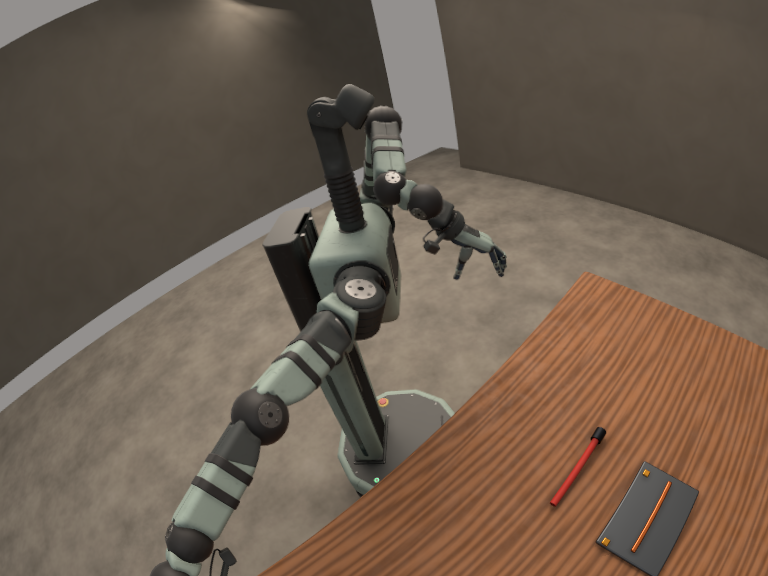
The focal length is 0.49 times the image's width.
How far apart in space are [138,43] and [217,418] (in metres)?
3.490

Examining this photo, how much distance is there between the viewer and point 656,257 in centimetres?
233.2

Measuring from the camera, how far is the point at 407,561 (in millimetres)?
606

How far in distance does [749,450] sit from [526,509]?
0.587m

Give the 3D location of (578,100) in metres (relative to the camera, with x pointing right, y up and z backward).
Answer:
(1.707, 1.645, -2.752)

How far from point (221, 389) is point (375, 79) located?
4.267 meters

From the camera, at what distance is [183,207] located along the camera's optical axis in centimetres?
360.9

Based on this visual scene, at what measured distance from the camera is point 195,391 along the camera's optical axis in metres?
2.196

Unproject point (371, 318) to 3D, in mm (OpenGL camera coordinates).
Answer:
(-23, -57, -707)

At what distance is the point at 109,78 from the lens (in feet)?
8.420

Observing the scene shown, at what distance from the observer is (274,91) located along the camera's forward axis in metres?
3.776

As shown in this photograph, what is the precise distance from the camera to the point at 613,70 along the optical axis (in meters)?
2.342

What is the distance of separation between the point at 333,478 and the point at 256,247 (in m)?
2.647

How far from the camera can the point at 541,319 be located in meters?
2.134

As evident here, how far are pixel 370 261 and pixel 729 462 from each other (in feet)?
3.160

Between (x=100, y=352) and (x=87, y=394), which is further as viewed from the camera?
(x=100, y=352)

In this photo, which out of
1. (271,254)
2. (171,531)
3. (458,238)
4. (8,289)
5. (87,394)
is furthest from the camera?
(8,289)

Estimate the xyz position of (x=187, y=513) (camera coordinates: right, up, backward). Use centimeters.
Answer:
(-25.7, -29.4, -38.9)

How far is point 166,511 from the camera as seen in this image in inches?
59.47

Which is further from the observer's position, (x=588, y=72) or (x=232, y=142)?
(x=232, y=142)

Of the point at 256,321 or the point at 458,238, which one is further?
the point at 256,321

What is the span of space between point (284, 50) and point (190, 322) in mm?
3118

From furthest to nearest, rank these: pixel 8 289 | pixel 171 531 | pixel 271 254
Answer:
1. pixel 8 289
2. pixel 271 254
3. pixel 171 531
